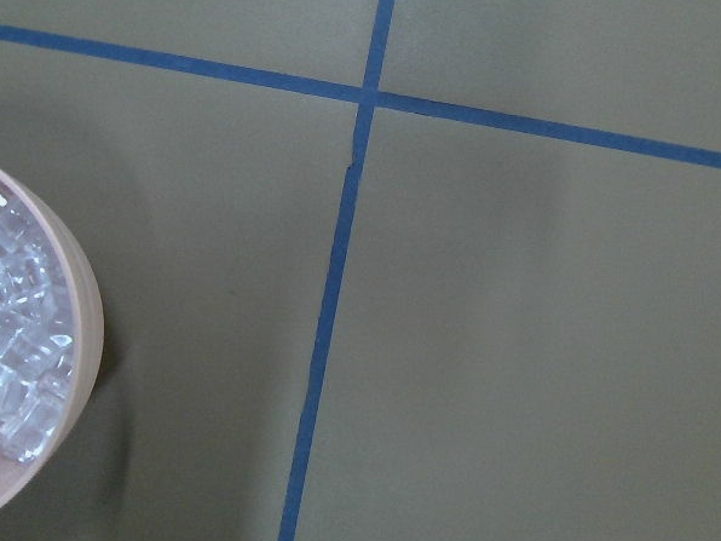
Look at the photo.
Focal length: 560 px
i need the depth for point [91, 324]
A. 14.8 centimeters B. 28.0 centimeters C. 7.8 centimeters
B.
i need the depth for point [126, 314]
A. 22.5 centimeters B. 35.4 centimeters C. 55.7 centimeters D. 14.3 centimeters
B.
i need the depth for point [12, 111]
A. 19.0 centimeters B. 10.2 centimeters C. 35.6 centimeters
C.
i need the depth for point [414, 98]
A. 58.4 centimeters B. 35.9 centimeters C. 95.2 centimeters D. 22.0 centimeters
B.
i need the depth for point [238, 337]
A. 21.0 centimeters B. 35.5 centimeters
B.
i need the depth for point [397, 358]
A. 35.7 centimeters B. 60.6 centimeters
A.
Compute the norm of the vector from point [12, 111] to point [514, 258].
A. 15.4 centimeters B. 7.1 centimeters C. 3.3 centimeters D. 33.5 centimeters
D.
